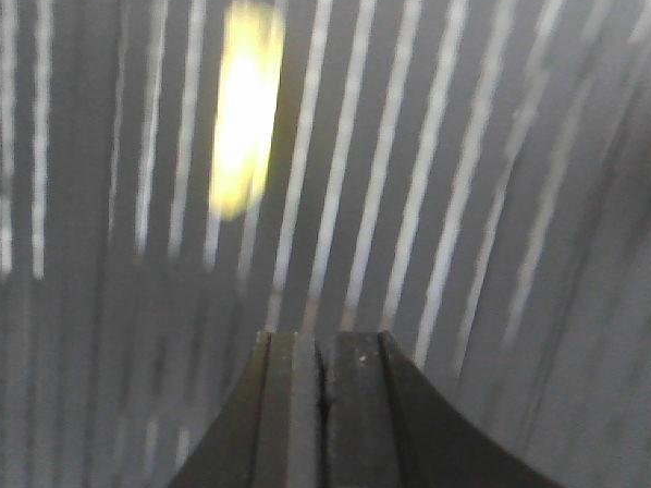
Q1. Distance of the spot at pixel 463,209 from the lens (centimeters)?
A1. 20.6 centimeters

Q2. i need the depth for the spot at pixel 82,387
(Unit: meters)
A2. 0.264 meters

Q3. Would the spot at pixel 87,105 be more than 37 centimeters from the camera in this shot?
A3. no

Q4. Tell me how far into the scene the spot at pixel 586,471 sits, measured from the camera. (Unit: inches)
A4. 9.0 inches

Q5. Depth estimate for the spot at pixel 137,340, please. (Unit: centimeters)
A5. 25.0 centimeters

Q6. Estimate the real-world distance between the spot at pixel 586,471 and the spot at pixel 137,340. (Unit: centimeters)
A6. 20.2 centimeters

